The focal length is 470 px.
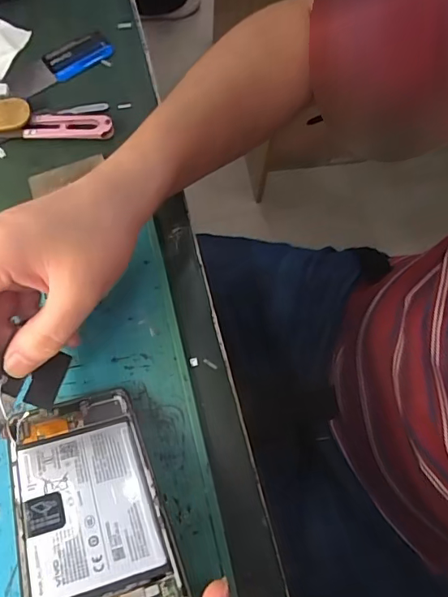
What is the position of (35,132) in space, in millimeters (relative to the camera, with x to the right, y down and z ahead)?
(-146, -127, 359)

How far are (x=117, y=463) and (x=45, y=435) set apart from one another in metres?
0.048

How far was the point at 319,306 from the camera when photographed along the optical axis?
1.959 ft

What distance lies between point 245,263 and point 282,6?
31.2 cm

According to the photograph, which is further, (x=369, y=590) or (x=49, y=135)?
(x=369, y=590)

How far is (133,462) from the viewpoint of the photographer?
0.255m

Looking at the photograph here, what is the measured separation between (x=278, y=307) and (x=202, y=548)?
37.9 centimetres

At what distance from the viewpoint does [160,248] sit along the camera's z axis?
33.4 centimetres

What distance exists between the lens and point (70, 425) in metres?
0.270

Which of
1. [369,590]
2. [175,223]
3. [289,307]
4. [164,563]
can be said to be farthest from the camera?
[289,307]

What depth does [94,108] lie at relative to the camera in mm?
377

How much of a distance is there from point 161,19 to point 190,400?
139.4cm

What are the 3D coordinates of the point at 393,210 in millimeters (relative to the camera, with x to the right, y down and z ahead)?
(398, -206, 1196)

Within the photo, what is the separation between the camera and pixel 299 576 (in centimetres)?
49.4

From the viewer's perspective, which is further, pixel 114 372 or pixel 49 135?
pixel 49 135

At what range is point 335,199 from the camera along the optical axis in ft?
3.986

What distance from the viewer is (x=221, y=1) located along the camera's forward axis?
1.236 metres

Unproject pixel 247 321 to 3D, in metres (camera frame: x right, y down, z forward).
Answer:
(0.029, 0.031, 0.610)

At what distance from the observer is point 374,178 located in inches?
48.23

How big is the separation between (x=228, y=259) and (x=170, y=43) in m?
1.032

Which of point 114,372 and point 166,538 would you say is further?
point 114,372

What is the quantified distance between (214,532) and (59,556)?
0.092 meters

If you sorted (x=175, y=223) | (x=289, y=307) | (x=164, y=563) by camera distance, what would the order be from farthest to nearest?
(x=289, y=307)
(x=175, y=223)
(x=164, y=563)
